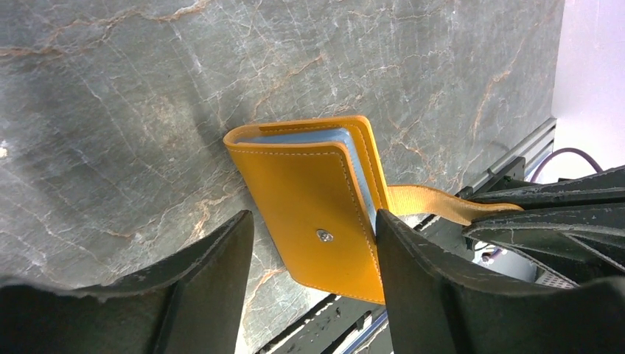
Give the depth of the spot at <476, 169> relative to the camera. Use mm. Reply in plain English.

The estimated depth of the spot at <476, 169> from the camera is 400 millimeters.

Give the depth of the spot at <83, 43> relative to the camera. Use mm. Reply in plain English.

The estimated depth of the spot at <83, 43> from the camera is 121 millimeters.

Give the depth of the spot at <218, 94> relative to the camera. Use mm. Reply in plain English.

The estimated depth of the spot at <218, 94> from the camera is 160 millimeters.

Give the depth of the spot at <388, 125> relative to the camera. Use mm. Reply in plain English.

The estimated depth of the spot at <388, 125> from the camera is 260 millimeters.

